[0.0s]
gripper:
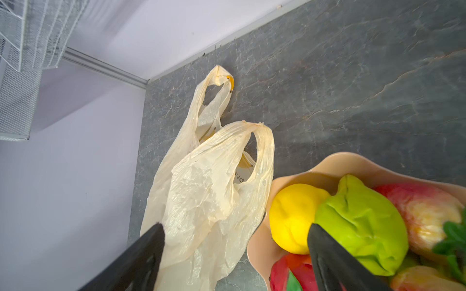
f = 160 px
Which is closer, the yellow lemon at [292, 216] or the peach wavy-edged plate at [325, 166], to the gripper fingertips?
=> yellow lemon
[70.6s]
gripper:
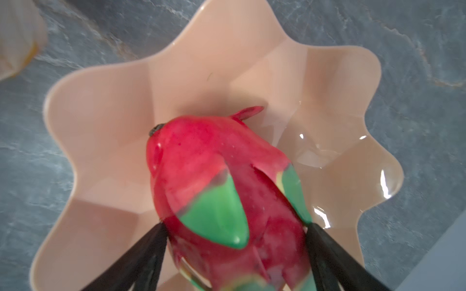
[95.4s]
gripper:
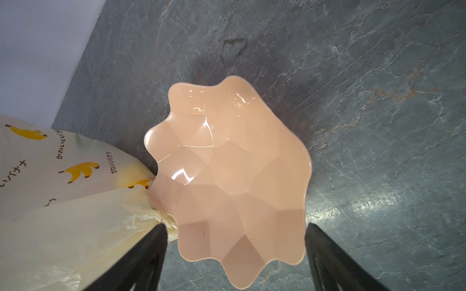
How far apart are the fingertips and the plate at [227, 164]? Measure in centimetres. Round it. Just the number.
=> 17
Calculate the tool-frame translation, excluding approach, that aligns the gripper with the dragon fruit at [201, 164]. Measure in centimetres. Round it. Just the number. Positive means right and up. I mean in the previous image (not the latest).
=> -1, 5
